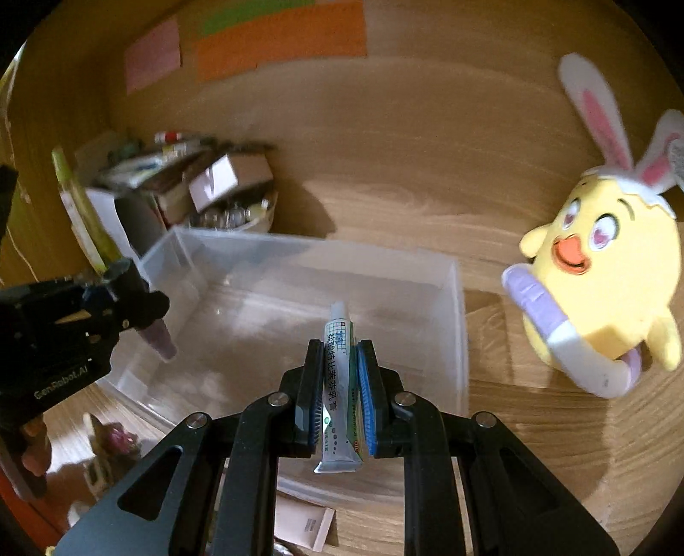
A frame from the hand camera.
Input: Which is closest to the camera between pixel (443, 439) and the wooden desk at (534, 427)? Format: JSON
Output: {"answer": "pixel (443, 439)"}
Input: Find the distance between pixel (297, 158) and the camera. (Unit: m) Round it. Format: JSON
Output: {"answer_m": 0.27}
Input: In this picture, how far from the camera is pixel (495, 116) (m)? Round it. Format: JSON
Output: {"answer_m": 0.17}
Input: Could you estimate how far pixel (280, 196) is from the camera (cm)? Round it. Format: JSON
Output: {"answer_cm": 31}
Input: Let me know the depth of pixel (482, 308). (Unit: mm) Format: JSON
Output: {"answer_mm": 234}
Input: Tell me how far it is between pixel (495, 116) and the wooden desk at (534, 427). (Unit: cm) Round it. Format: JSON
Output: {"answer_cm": 27}
